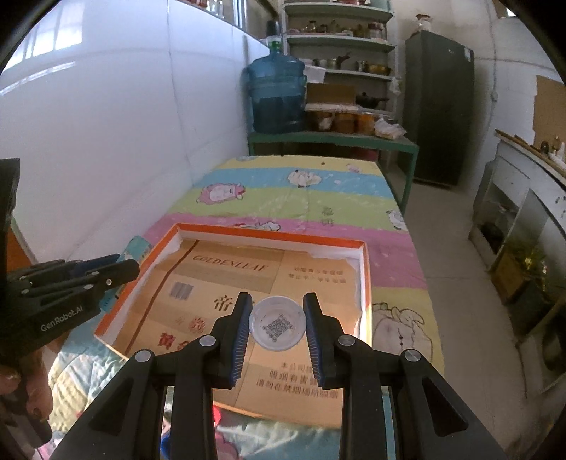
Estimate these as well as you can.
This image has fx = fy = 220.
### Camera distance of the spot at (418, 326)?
20.3 cm

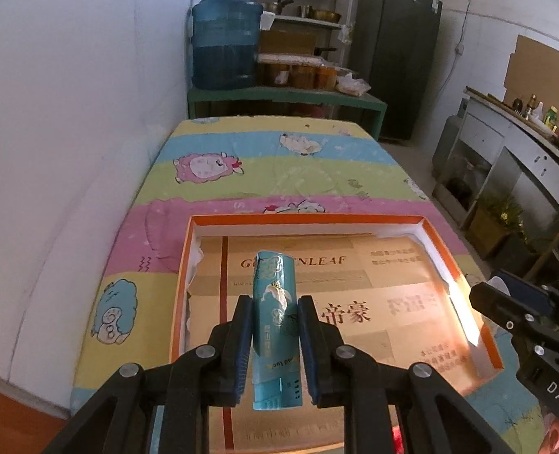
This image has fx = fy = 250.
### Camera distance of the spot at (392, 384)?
6.0 cm

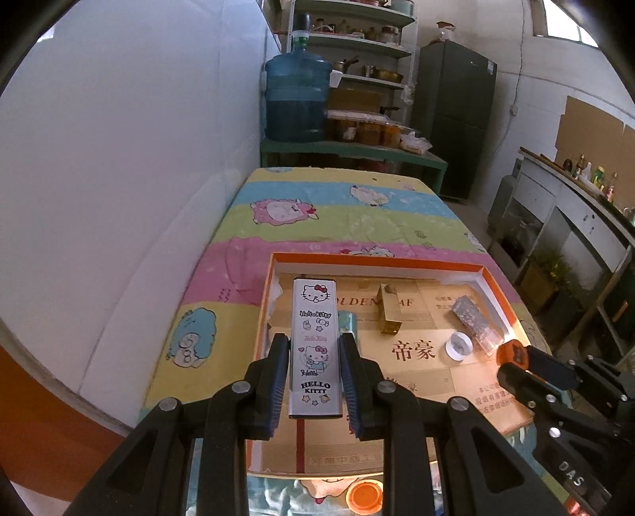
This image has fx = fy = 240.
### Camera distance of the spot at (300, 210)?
42.8 cm

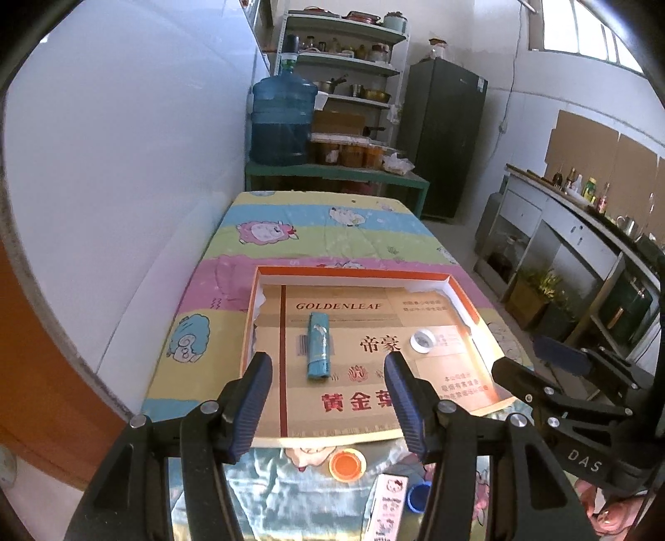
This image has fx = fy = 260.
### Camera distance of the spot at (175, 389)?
20.9 cm

